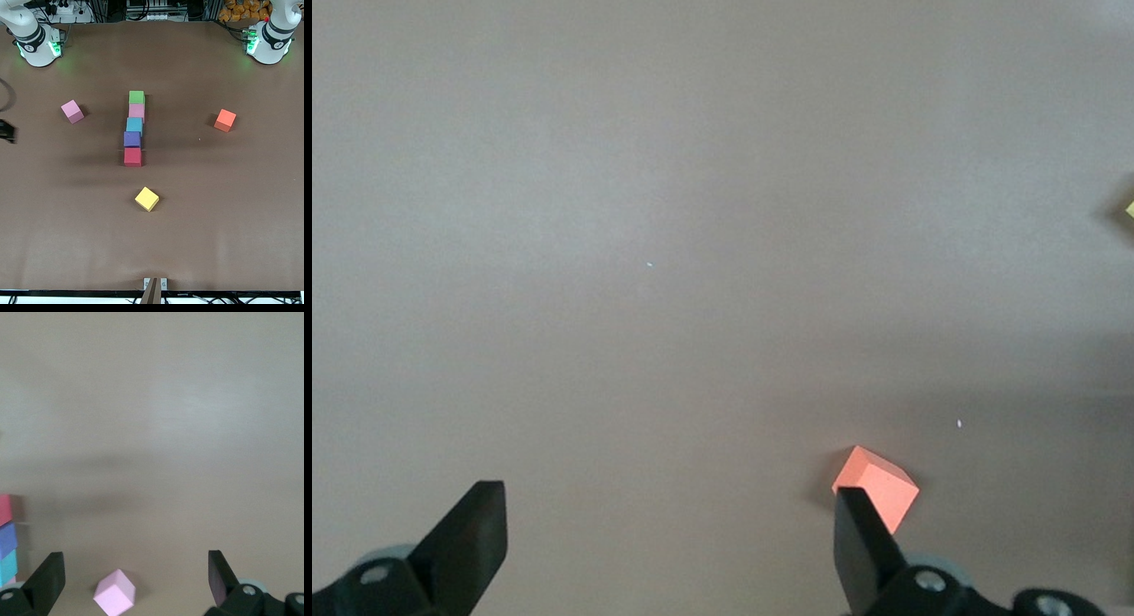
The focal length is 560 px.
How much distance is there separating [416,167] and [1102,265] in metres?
0.789

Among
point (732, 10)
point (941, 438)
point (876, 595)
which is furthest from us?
point (941, 438)

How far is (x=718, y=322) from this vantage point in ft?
2.120

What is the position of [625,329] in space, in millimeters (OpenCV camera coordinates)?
(-112, 25, 647)

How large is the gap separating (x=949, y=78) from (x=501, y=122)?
505 mm

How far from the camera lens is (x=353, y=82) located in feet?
2.044

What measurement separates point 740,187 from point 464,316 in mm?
354

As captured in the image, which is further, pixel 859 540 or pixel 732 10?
pixel 732 10

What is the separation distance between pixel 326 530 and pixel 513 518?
0.234 m

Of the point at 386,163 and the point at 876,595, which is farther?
the point at 386,163

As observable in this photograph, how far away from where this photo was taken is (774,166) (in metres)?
0.630

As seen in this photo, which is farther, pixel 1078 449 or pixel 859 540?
pixel 1078 449

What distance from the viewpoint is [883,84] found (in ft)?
2.041

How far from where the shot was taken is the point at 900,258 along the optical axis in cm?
63.9

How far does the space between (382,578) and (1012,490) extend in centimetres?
70.9

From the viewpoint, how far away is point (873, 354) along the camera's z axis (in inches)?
25.53

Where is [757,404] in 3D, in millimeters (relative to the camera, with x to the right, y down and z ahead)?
(40, 112, 655)

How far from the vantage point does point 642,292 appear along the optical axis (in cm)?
64.3

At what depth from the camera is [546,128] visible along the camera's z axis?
0.627m

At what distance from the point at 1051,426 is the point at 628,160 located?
0.573m

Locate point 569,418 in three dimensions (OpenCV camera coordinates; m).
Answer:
(-0.181, 0.131, 0.657)

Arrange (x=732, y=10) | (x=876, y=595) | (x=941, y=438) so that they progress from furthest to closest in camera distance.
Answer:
1. (x=941, y=438)
2. (x=732, y=10)
3. (x=876, y=595)

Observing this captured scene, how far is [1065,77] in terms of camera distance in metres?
0.621
